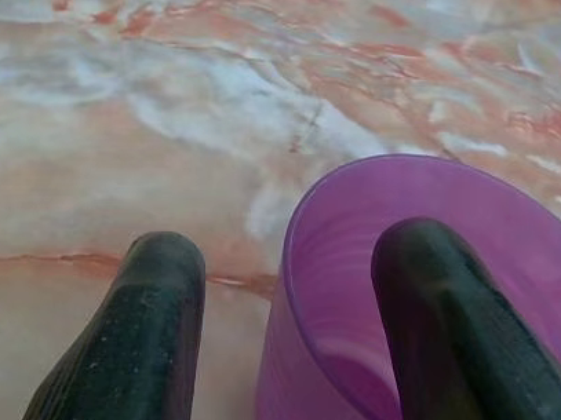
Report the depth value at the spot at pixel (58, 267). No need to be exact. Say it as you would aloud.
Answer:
Eighteen centimetres.
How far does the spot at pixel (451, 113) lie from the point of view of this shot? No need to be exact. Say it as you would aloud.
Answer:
Thirty centimetres.
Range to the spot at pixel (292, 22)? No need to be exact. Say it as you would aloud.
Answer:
Thirty-two centimetres.
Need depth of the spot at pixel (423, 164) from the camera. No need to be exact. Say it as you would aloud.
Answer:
Fourteen centimetres.
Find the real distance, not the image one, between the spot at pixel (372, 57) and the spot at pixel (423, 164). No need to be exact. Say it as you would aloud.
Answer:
Nineteen centimetres.
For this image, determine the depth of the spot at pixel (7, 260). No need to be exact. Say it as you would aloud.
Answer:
Eighteen centimetres.
